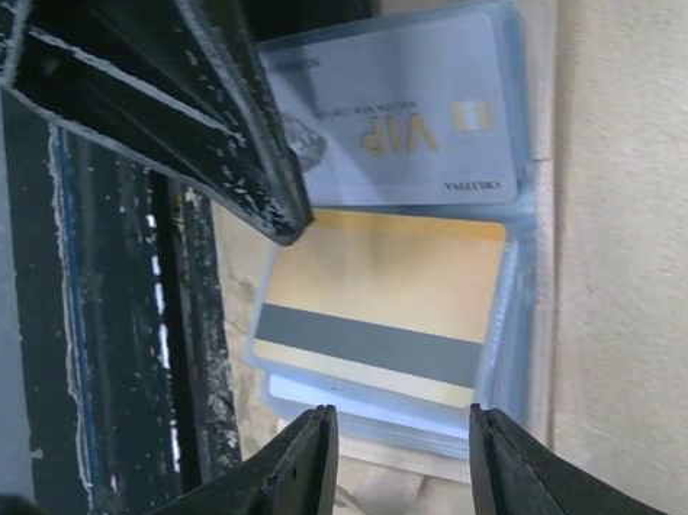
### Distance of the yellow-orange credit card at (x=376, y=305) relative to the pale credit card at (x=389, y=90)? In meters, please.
0.066

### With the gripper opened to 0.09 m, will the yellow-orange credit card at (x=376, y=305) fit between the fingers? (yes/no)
yes

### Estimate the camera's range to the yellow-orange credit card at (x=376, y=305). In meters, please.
0.198

